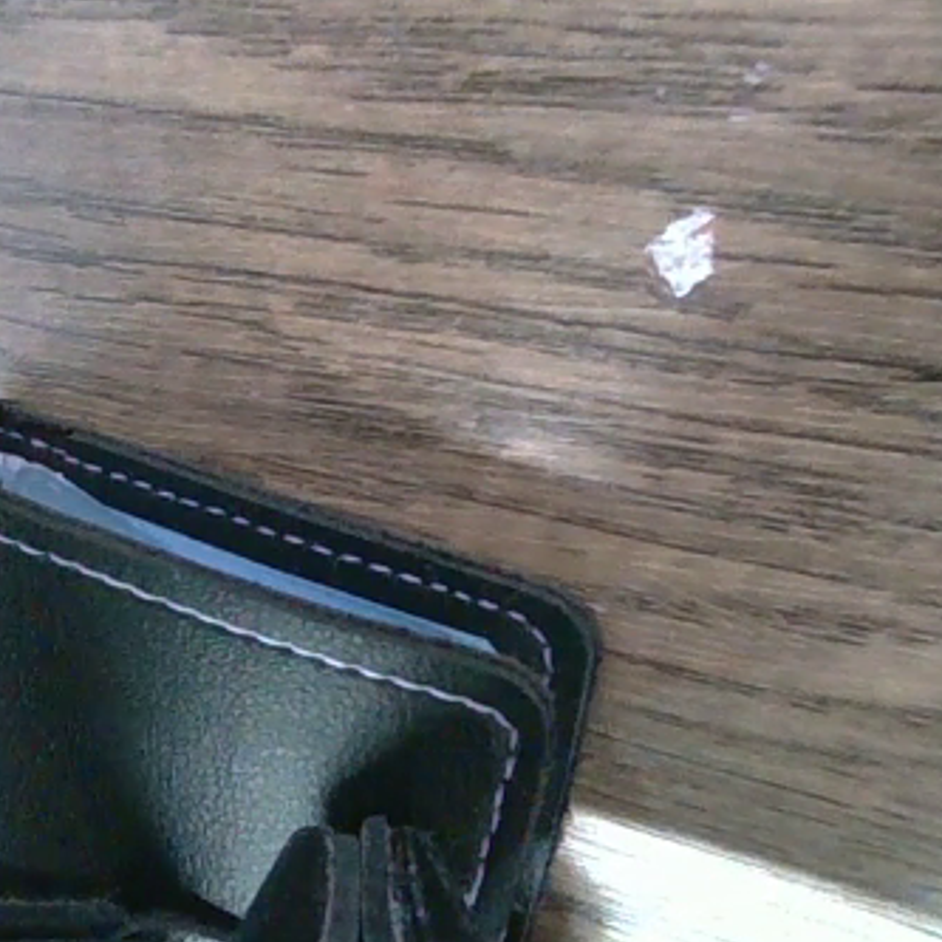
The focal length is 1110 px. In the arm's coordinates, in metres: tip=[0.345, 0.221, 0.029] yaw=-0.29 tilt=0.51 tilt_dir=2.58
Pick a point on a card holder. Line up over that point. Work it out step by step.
Card holder: at (157, 666)
Going straight down, the gripper lands at: (439, 800)
Error right in the image: about -0.018 m
Error up in the image: about 0.019 m
Image right, in the arm's axes = (cos(yaw), sin(yaw)) = (cos(-0.29), sin(-0.29)) = (0.958, -0.286)
Image up, in the arm's axes = (-sin(yaw), cos(yaw)) = (0.286, 0.958)
Move = error right * image right + error up * image up = -0.018 * (0.958, -0.286) + 0.019 * (0.286, 0.958) = (-0.012, 0.023) m
Target = tip + move = (0.345, 0.221) + (-0.012, 0.023) = (0.333, 0.244) m
Length of the move = sqrt((-0.012)^2 + 0.023^2) = 0.026 m
Lined up before moving (within 0.02 m)? 0.026 >= 0.02, so no
